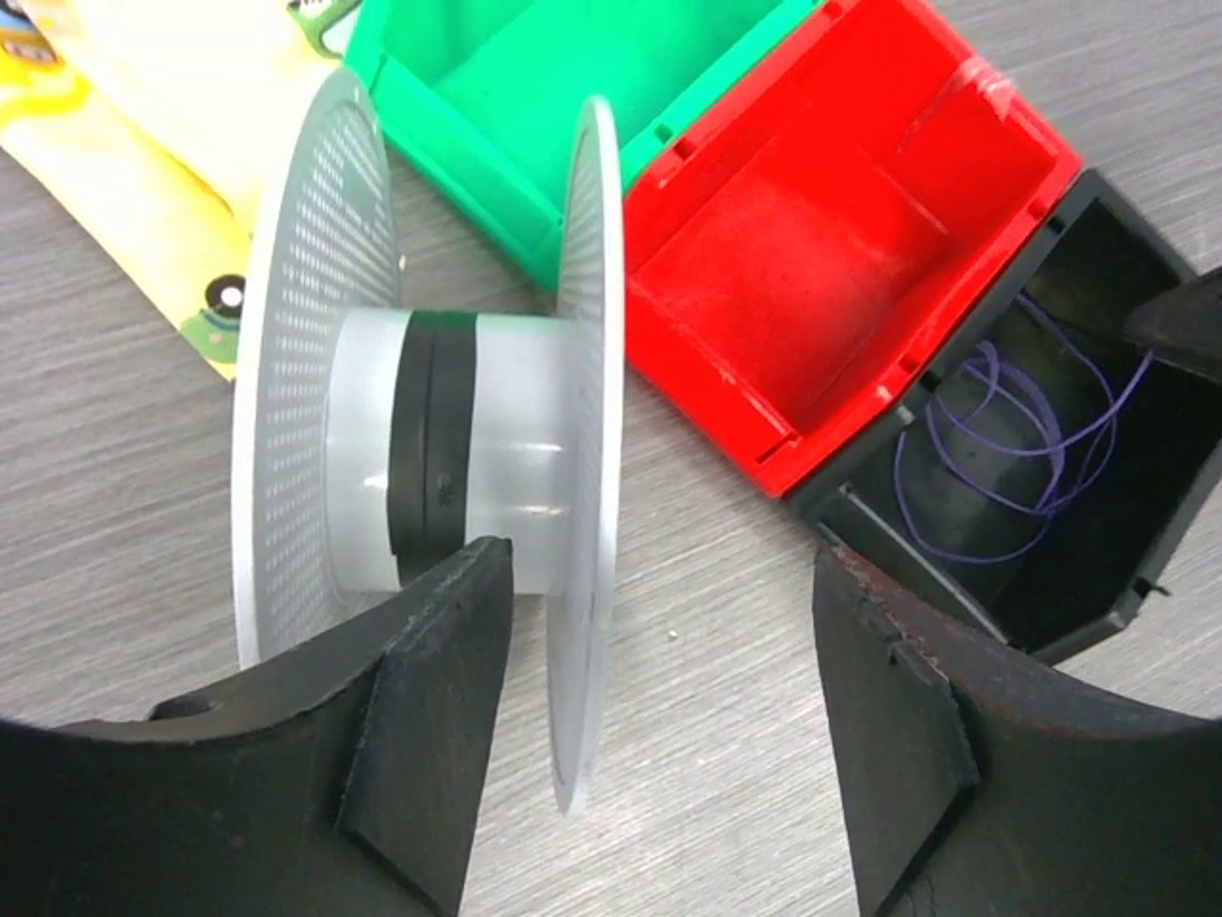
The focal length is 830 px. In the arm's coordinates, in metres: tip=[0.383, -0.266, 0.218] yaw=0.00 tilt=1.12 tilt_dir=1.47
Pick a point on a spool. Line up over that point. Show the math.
Spool: pixel (428, 421)
Where the gripper would land: (566, 617)
Offset right in the image: about -0.047 m
Offset up in the image: about 0.039 m
Image right, in the arm's axes = (cos(yaw), sin(yaw)) = (cos(0.00), sin(0.00)) = (1.000, 0.000)
Image up, in the arm's axes = (-sin(yaw), cos(yaw)) = (0.000, 1.000)
Move = offset right * image right + offset up * image up = -0.047 * (1.000, 0.000) + 0.039 * (0.000, 1.000) = (-0.047, 0.039) m
New position = tip + move = (0.383, -0.266) + (-0.047, 0.039) = (0.336, -0.227) m
Distance to move = sqrt((-0.047)^2 + 0.039^2) = 0.061 m
Already lined up (within 0.02 m)? 0.061 >= 0.02, so no
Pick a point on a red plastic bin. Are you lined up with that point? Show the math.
Red plastic bin: pixel (844, 199)
Where the gripper would land: (566, 617)
Offset right in the image: about 0.124 m
Offset up in the image: about 0.197 m
Image right, in the arm's axes = (cos(yaw), sin(yaw)) = (cos(0.00), sin(0.00)) = (1.000, 0.000)
Image up, in the arm's axes = (-sin(yaw), cos(yaw)) = (0.000, 1.000)
Move = offset right * image right + offset up * image up = 0.124 * (1.000, 0.000) + 0.197 * (0.000, 1.000) = (0.124, 0.197) m
New position = tip + move = (0.383, -0.266) + (0.124, 0.197) = (0.507, -0.069) m
Distance to move = sqrt(0.124^2 + 0.197^2) = 0.233 m
Lined up (within 0.02 m)? 0.233 >= 0.02, so no
